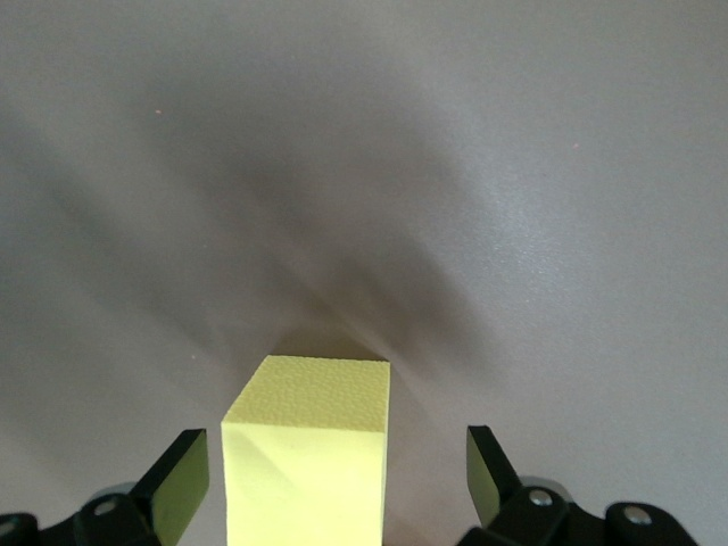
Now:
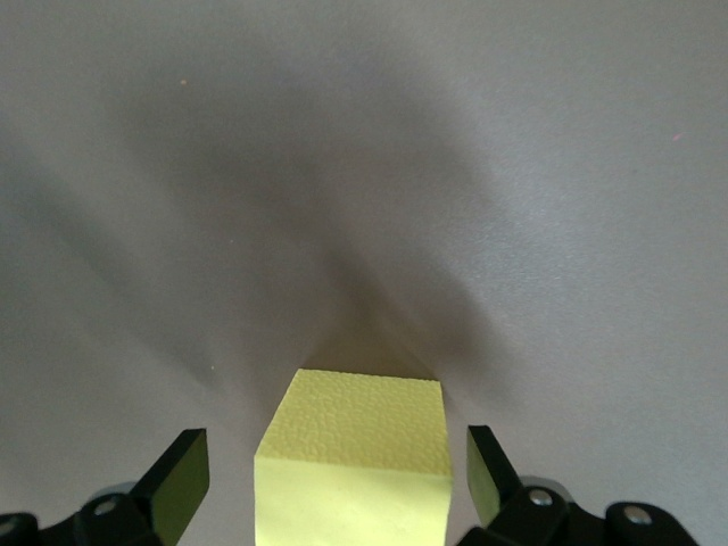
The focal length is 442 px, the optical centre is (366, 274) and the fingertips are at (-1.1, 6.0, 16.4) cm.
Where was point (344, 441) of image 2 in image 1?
[298, 409]
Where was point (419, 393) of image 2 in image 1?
[369, 371]
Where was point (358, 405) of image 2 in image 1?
[315, 382]
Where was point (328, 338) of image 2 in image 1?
[292, 327]
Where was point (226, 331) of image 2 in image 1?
[206, 324]
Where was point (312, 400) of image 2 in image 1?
[276, 379]
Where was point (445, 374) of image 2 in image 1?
[396, 356]
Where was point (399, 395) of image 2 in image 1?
[352, 373]
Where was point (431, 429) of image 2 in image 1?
[374, 398]
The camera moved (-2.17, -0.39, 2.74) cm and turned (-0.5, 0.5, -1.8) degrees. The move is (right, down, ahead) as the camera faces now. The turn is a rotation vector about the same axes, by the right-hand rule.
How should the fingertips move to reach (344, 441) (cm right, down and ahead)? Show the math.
In image 1: (298, 409)
Lens distortion: small
With the camera's turn undone = (298, 409) rotated by (0.5, -0.5, 1.8) degrees = (290, 403)
Disparity in x = 290 − 344 = -54 px
Pixels from centre = 290 − 366 = -76 px
Depth = (focal length × move right − pixels from centre × move ahead) / disparity = (442 × (-2.17) − (-76) × 2.74) / (-54) = (-959.14 − (-208.24)) / (-54) = -750.9 / (-54) = 13.9 cm
Right of the camera = (x − centre x) × depth / focal length = (344 − 366) × 13.9 / 442 = -0.7 cm
Down from the camera = (y − centre y) × depth / focal length = (441 − 274) × 13.9 / 442 = 5.3 cm
Offset = (right, down, depth) − fingertips = (-0.7, 5.3, 13.9) − (-1.1, 6.0, 16.4) = (0.4, -0.7, -2.5) cm
Would closing now pinch that exact spot? yes
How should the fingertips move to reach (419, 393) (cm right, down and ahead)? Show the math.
In image 1: (369, 371)
Lens distortion: small
With the camera's turn undone = (369, 371) rotated by (0.5, -0.5, 1.8) degrees = (362, 367)
Disparity in x = 362 − 419 = -57 px
Pixels from centre = 362 − 366 = -4 px
Depth = (focal length × move right − pixels from centre × move ahead) / disparity = (442 × (-2.17) − (-4) × 2.74) / (-57) = (-959.14 − (-10.96)) / (-57) = -948.18 / (-57) = 16.6 cm
Right of the camera = (x − centre x) × depth / focal length = (419 − 366) × 16.6 / 442 = 2.0 cm
Down from the camera = (y − centre y) × depth / focal length = (393 − 274) × 16.6 / 442 = 4.5 cm
Offset = (right, down, depth) − fingertips = (2.0, 4.5, 16.6) − (-1.1, 6.0, 16.4) = (3.1, -1.5, 0.2) cm
Would closing now pinch that exact spot? maybe
